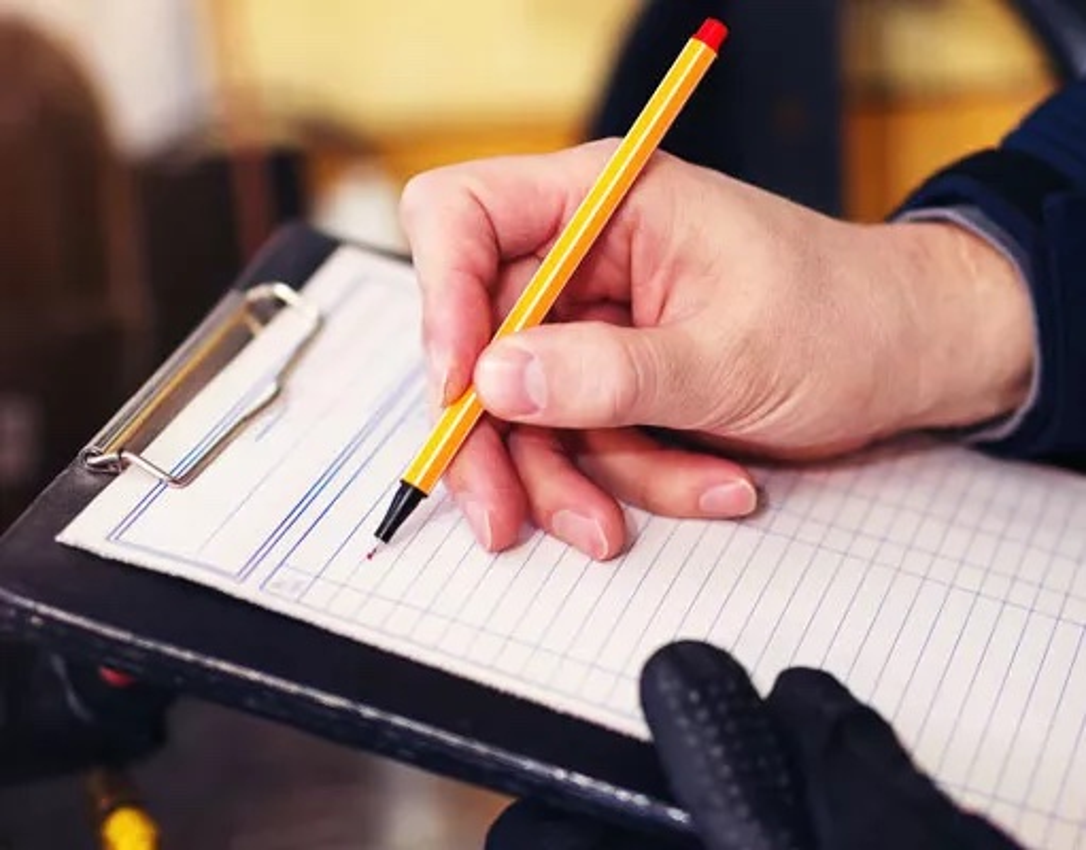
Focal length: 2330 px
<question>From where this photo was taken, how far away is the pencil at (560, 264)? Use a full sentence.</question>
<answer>The distance between the lens and the pencil at (560, 264) is 60.7 centimeters.</answer>
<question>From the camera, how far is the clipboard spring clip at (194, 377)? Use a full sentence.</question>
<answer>The clipboard spring clip at (194, 377) appears at a camera distance of 63.2 centimeters.</answer>
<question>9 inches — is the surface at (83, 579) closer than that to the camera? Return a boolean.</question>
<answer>false</answer>
